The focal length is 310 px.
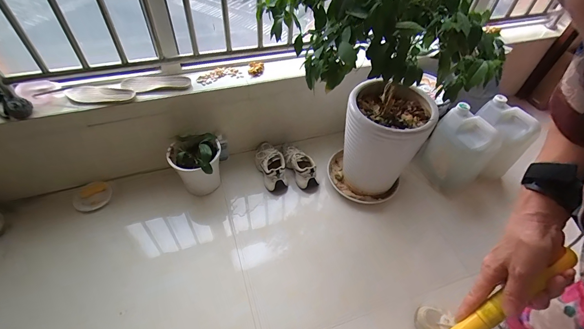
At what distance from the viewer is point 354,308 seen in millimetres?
1074

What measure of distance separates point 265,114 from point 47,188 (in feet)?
3.229

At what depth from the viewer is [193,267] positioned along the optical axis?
1.280 meters

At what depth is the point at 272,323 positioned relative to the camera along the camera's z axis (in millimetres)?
1051

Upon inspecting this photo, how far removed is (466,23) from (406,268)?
34.32 inches

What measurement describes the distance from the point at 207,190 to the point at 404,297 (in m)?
0.889

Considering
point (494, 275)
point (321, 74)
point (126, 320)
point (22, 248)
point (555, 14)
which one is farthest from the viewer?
point (555, 14)

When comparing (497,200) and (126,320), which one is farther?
(497,200)

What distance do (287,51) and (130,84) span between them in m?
0.657

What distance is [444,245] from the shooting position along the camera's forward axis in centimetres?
126.4

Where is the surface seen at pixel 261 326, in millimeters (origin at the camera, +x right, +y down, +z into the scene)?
(-104, 548, 1040)

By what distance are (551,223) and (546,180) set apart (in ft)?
0.160

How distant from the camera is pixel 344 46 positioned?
0.742 metres

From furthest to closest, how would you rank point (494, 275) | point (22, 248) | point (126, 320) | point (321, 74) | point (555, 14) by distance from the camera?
point (555, 14), point (22, 248), point (126, 320), point (321, 74), point (494, 275)

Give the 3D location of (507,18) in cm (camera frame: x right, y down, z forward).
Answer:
(109.7, -74.2, 156.2)

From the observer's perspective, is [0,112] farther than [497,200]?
No

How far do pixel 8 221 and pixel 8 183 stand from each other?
0.149 metres

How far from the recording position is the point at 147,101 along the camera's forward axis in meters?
1.164

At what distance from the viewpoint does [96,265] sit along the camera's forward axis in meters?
1.444

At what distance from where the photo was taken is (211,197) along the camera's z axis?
4.556 ft

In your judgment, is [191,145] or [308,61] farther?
[191,145]

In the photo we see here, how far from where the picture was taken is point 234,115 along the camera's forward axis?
4.455 ft

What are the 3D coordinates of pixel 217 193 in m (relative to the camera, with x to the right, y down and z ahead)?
(-0.339, 0.133, 1.400)
